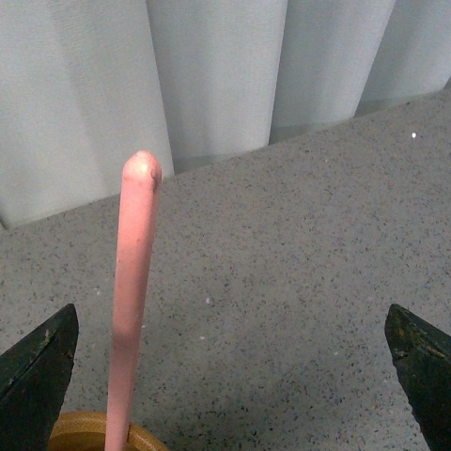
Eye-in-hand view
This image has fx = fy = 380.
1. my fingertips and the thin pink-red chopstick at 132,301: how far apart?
2.5 cm
